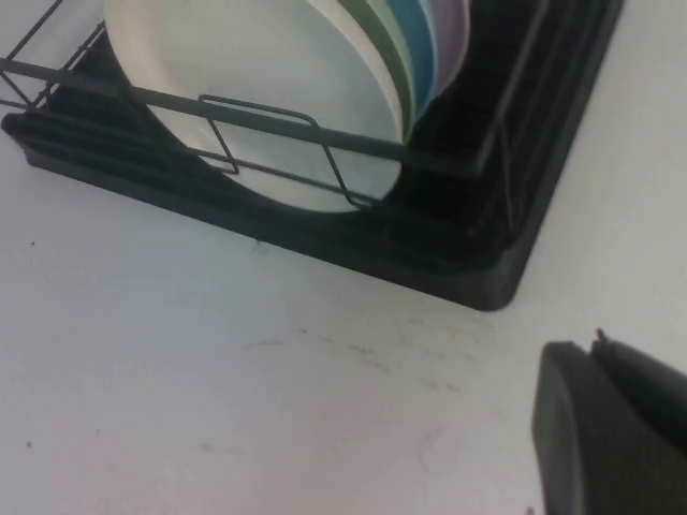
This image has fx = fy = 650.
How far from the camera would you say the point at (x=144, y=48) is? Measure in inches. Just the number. 15.2
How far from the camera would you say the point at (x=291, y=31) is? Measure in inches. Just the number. 13.3
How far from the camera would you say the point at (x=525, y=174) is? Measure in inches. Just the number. 15.2
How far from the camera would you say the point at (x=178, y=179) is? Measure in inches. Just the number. 18.4
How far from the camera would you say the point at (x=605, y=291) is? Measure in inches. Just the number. 14.8
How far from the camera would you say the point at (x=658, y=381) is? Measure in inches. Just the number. 3.7
